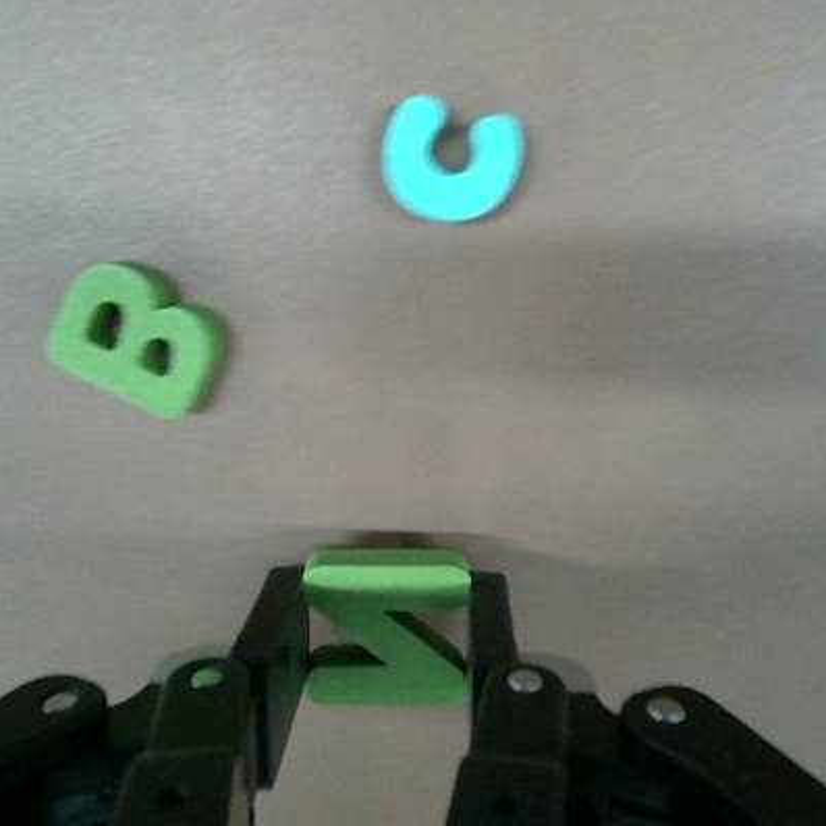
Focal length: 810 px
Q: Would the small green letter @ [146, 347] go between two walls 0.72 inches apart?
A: no
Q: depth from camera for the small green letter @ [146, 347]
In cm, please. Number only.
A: 15.9
